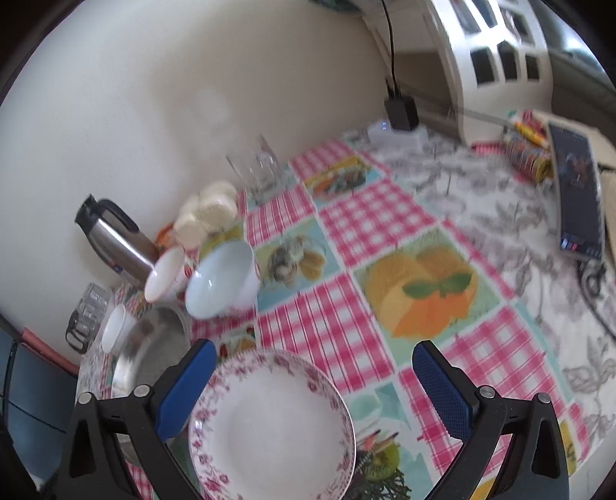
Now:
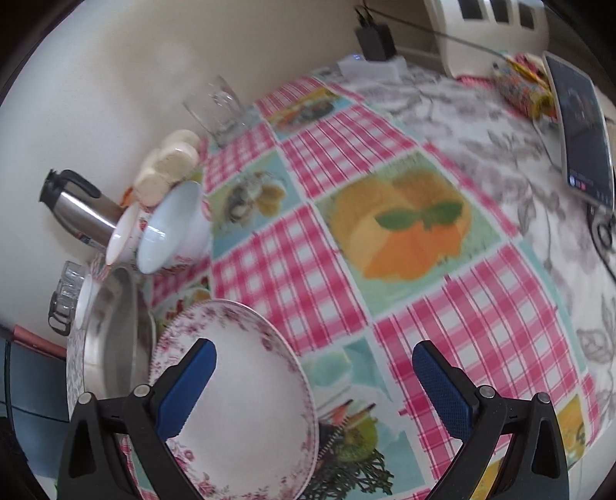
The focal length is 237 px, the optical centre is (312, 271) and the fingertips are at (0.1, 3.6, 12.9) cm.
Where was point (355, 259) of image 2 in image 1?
[385, 321]
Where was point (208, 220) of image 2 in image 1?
[259, 279]
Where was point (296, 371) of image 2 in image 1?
[339, 407]
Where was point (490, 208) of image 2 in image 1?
[493, 277]
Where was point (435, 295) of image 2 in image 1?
[447, 349]
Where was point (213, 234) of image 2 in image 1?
[258, 289]
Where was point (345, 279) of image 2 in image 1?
[377, 337]
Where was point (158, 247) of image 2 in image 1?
[205, 295]
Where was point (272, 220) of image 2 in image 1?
[314, 283]
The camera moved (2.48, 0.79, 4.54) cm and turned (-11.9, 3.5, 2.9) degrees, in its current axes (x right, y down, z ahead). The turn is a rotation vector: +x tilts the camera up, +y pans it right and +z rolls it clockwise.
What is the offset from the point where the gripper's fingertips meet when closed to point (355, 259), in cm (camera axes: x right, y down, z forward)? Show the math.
Same point in image 1: (385, 321)
Lens distortion: too large to triangulate
Estimated depth ≈ 17.4 cm
Right of the camera = (x − centre x) × depth ÷ focal length = (355 − 312) × 17.4 ÷ 237 = 3.2 cm
Down from the camera = (y − centre y) × depth ÷ focal length = (259 − 271) × 17.4 ÷ 237 = -0.9 cm
Offset = (right, down, depth) − fingertips = (3.2, -0.9, 17.4) − (0.1, 3.6, 12.9) = (3.1, -4.5, 4.5) cm
Would the fingertips close on that exact spot? no
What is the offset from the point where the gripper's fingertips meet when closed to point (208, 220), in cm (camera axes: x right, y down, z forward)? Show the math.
Same point in image 1: (259, 279)
Lens distortion: too large to triangulate
Estimated depth ≈ 21.5 cm
Right of the camera ≈ -10.3 cm
Down from the camera ≈ -5.0 cm
Offset = (right, down, depth) − fingertips = (-10.3, -5.0, 21.5) − (0.1, 3.6, 12.9) = (-10.4, -8.6, 8.6) cm
Would the fingertips close on that exact spot? no
